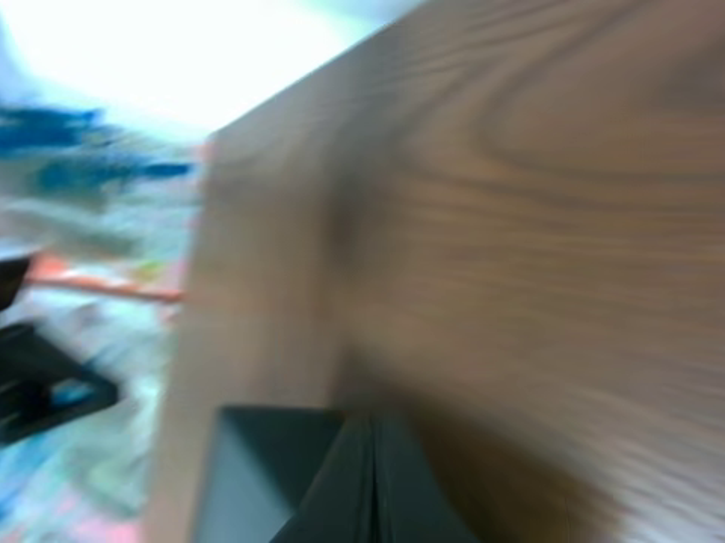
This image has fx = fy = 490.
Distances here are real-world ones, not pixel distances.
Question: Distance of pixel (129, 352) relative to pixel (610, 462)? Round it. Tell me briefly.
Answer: About 44 in.

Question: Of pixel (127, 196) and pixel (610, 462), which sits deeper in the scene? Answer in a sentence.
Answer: Pixel (127, 196), it's more distant.

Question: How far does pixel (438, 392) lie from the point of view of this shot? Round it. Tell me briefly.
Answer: Close to 10 in.

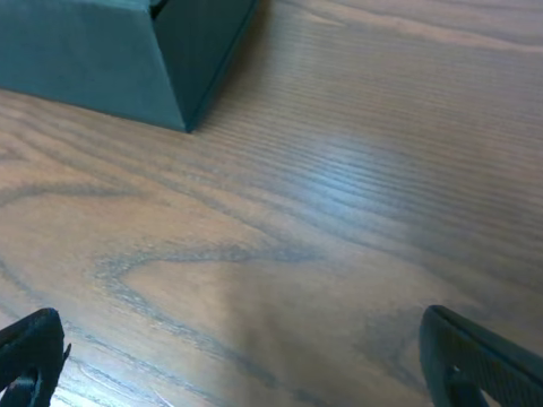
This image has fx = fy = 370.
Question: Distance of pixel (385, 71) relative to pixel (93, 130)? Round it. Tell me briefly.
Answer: About 8 in.

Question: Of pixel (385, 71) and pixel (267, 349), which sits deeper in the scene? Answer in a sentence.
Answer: Pixel (385, 71), it's more distant.

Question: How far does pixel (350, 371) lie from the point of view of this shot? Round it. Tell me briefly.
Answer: Close to 7 in.

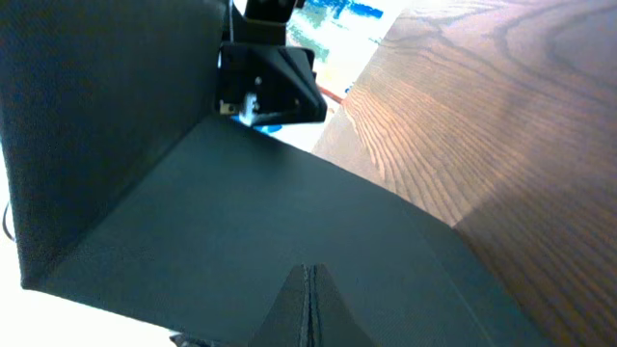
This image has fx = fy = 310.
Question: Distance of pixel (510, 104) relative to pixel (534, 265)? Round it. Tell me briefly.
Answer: About 7 in.

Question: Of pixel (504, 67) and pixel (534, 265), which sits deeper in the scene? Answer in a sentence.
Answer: Pixel (504, 67), it's more distant.

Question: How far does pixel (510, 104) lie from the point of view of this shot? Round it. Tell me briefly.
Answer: Close to 13 in.

